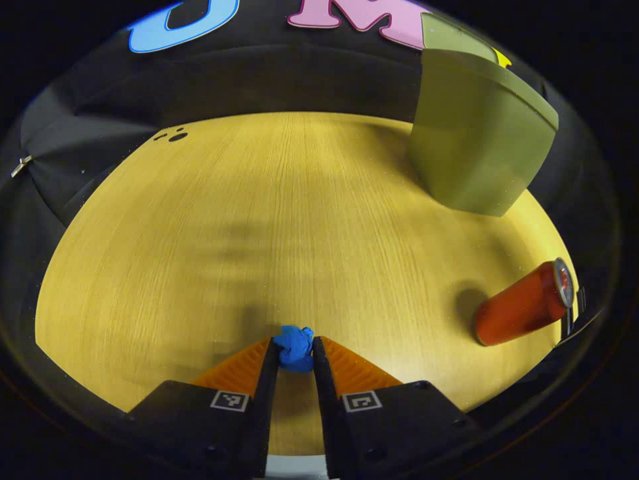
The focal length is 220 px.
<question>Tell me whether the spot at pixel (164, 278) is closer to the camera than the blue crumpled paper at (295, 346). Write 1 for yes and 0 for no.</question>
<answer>0</answer>
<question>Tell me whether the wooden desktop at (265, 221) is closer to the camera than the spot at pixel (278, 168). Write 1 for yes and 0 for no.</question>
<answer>1</answer>
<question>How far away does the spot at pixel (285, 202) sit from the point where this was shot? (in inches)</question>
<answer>It's roughly 9.7 in from the lens.</answer>
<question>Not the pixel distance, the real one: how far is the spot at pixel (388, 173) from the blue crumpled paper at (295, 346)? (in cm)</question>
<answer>About 29.5 cm, straight-line.</answer>
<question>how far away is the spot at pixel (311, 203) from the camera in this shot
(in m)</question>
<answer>Approximately 0.247 m.</answer>
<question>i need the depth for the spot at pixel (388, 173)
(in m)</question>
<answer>Roughly 0.306 m.</answer>
